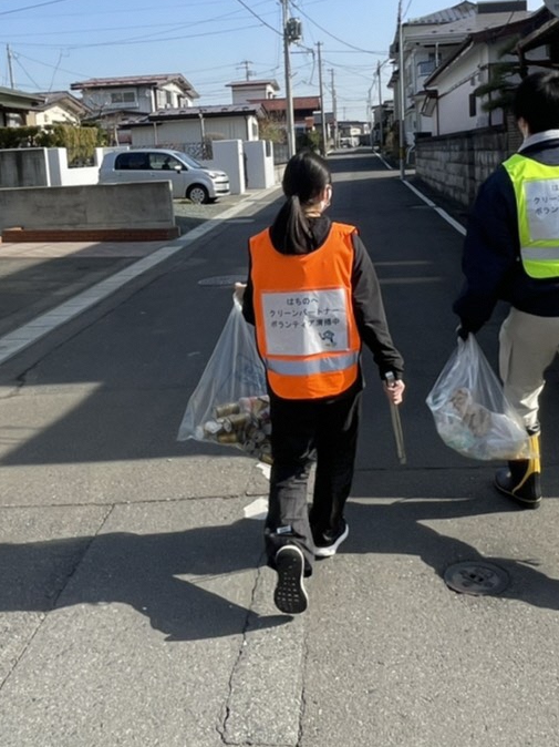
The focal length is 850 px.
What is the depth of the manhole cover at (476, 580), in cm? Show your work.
Opposite edges: (443, 577), (510, 577)
Actual size ≈ 25.4 cm
Size in the image = 510 - 443 = 67 px
Distance from the camera = focal length * actual size / size in the image = 850 * 25.4 / 67 = 322.2 cm
